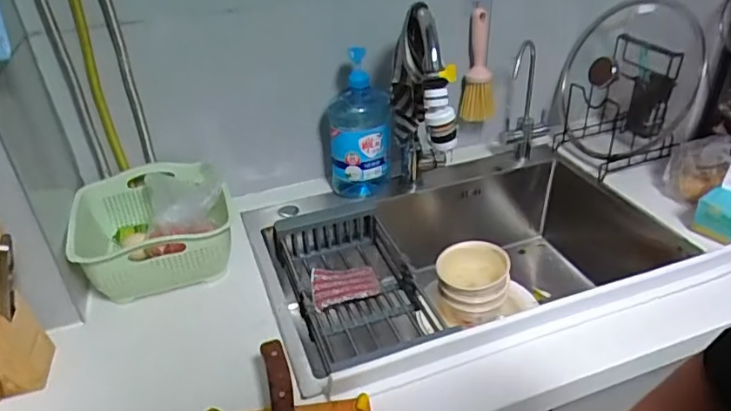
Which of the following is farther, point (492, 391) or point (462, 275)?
point (462, 275)

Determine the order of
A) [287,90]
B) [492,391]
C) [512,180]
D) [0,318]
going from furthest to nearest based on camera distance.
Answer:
[512,180]
[287,90]
[492,391]
[0,318]

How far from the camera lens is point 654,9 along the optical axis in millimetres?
1072

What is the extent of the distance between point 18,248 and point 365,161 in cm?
54.4

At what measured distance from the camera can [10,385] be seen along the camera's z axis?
0.67 meters

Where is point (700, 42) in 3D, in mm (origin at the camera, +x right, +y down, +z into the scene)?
(566, -276, 926)

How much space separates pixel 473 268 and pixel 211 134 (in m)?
0.59

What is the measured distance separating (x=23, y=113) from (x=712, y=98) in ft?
3.80

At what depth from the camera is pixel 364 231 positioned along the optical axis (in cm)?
101.9

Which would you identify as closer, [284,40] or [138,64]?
[284,40]

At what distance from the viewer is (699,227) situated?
0.89 m

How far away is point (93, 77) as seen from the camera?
2.728ft

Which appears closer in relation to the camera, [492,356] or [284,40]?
[492,356]

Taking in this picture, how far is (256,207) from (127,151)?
0.24 m

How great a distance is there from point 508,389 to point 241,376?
15.46 inches

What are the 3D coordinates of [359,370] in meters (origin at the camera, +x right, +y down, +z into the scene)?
(-0.007, 0.197, 0.655)

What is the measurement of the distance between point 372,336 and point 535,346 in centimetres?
25.5

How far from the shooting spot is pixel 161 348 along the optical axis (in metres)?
0.80

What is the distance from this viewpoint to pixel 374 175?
1.02 meters

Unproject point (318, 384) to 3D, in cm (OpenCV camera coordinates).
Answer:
(-5.9, 22.4, 68.8)

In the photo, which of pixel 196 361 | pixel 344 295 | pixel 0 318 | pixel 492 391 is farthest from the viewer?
pixel 344 295

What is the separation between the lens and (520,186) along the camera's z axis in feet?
3.71

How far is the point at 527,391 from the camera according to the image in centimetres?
75.5
